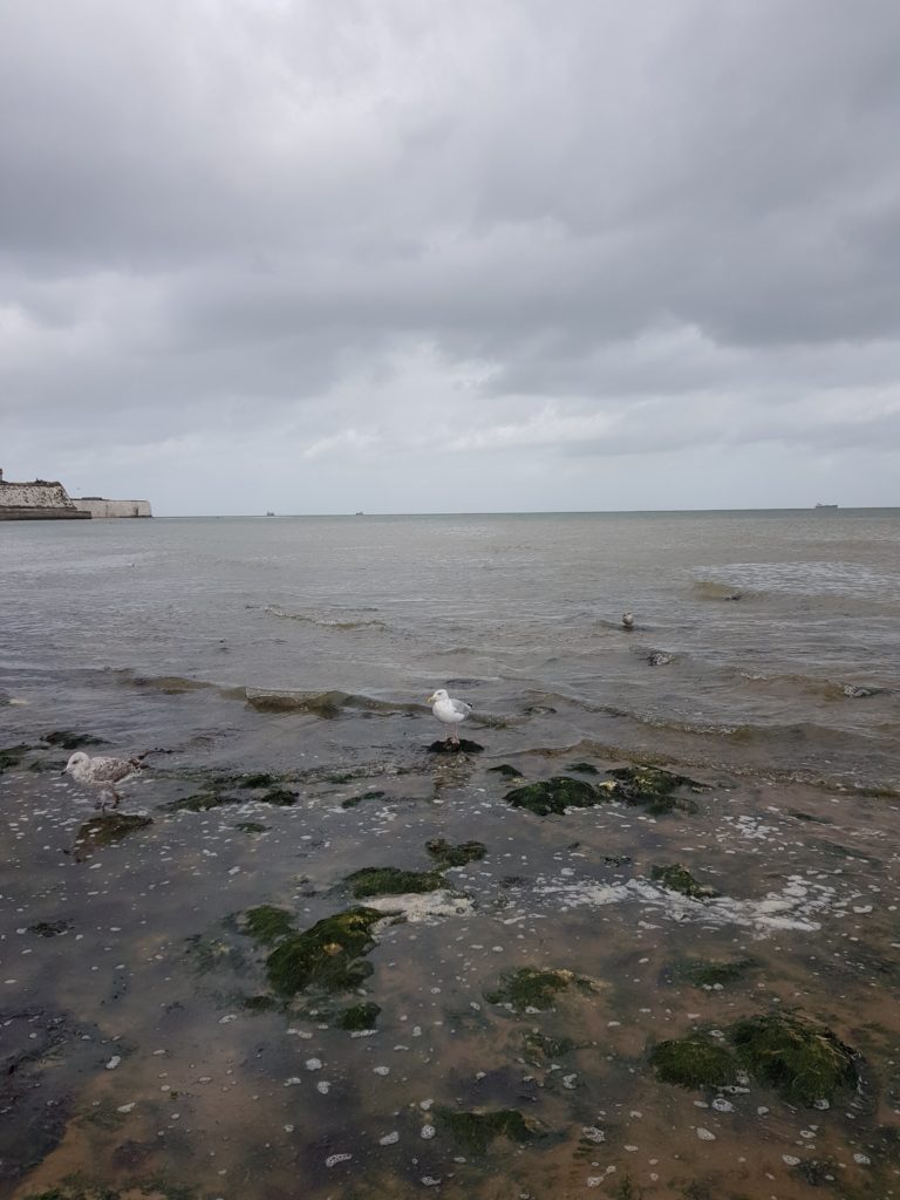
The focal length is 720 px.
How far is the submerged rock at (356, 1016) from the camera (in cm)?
514.1
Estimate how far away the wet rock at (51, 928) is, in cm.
630.3
